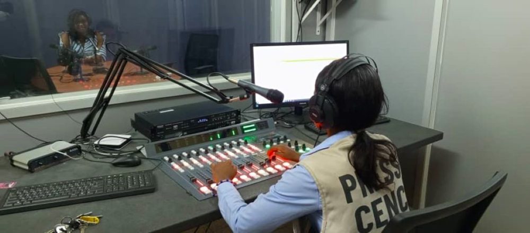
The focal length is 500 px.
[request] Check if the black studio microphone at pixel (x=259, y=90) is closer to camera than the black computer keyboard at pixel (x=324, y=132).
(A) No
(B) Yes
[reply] (B) Yes
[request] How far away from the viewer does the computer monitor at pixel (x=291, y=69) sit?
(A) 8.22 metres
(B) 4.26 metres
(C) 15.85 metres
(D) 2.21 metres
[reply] (D) 2.21 metres
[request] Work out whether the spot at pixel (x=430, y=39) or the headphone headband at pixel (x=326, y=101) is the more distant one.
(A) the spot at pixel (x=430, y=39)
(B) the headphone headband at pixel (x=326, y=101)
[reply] (A) the spot at pixel (x=430, y=39)
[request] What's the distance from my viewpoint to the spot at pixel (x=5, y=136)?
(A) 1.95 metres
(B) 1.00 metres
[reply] (A) 1.95 metres
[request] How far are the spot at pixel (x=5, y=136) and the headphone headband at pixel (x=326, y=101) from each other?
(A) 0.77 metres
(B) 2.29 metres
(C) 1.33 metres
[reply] (C) 1.33 metres
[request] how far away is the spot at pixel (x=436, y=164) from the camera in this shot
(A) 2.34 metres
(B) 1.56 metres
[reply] (A) 2.34 metres
